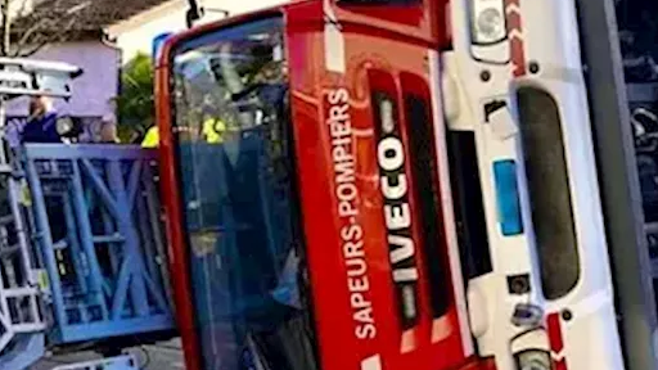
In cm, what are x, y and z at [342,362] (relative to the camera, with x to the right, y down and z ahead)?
(5, 64, 547)

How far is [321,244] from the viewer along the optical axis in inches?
214

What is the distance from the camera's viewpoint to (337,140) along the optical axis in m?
5.40

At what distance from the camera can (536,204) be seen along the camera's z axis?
5.05 m

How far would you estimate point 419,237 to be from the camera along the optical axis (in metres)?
5.24

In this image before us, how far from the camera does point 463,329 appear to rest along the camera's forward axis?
17.1ft

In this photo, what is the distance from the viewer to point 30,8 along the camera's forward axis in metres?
31.4

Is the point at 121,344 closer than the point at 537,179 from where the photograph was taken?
No

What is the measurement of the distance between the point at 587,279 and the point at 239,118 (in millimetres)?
1681

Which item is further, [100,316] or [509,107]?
[100,316]

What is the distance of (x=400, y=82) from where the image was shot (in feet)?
17.3

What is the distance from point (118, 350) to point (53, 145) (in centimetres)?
89

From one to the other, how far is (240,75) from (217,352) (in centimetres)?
112

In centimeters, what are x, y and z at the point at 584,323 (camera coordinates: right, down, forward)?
(84, 46, 495)

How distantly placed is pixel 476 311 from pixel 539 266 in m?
0.29

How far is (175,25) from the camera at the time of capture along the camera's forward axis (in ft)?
112

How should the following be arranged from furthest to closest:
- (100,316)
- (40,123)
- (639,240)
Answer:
(40,123)
(100,316)
(639,240)

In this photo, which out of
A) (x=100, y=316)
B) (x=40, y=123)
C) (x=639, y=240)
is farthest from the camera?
(x=40, y=123)

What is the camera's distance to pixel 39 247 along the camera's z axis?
18.6ft

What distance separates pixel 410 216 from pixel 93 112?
26104 mm

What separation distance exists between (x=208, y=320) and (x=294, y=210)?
2.28 feet

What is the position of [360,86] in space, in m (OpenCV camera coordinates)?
(0.11, -0.35, 5.36)
